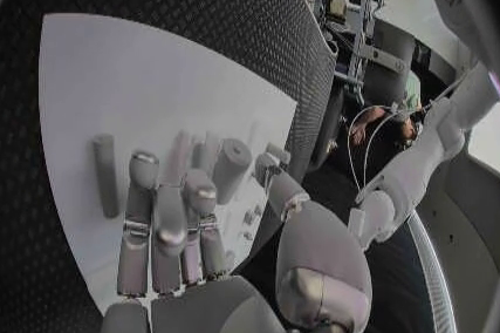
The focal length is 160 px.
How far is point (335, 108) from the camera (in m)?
1.085
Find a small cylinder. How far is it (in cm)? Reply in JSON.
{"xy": [104, 153], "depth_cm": 8.1}
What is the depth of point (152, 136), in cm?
11.8
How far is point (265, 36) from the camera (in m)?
0.167
